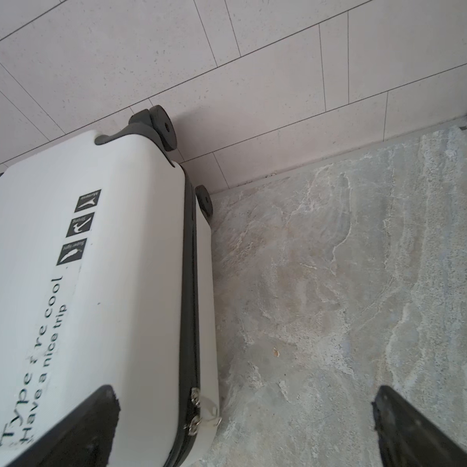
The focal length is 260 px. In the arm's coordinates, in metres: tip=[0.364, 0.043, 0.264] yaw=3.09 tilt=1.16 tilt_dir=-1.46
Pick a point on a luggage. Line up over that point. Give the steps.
Luggage: at (62, 300)
Where the gripper would land: (317, 445)
Gap right in the image ~ -0.159 m
Gap up in the image ~ 0.084 m
Image right, in the arm's axes = (cos(yaw), sin(yaw)) = (cos(3.09), sin(3.09)) = (-0.999, 0.052)
Image up, in the arm's axes = (-sin(yaw), cos(yaw)) = (-0.052, -0.999)
Move = gap right * image right + gap up * image up = -0.159 * (-0.999, 0.052) + 0.084 * (-0.052, -0.999) = (0.154, -0.092) m
New position = tip + move = (0.364, 0.043) + (0.154, -0.092) = (0.518, -0.049) m
Distance to move = sqrt(0.154**2 + (-0.092)**2) = 0.179 m
Lined up already (within 0.02 m)? 0.179 >= 0.02, so no
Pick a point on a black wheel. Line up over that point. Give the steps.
Black wheel: at (160, 119)
Where the gripper would land: (317, 445)
Gap right in the image ~ -0.129 m
Gap up in the image ~ 0.355 m
Image right, in the arm's axes = (cos(yaw), sin(yaw)) = (cos(3.09), sin(3.09)) = (-0.999, 0.052)
Image up, in the arm's axes = (-sin(yaw), cos(yaw)) = (-0.052, -0.999)
Move = gap right * image right + gap up * image up = -0.129 * (-0.999, 0.052) + 0.355 * (-0.052, -0.999) = (0.110, -0.361) m
New position = tip + move = (0.364, 0.043) + (0.110, -0.361) = (0.474, -0.318) m
Distance to move = sqrt(0.110**2 + (-0.361)**2) = 0.377 m
Lined up already (within 0.02 m)? 0.377 >= 0.02, so no
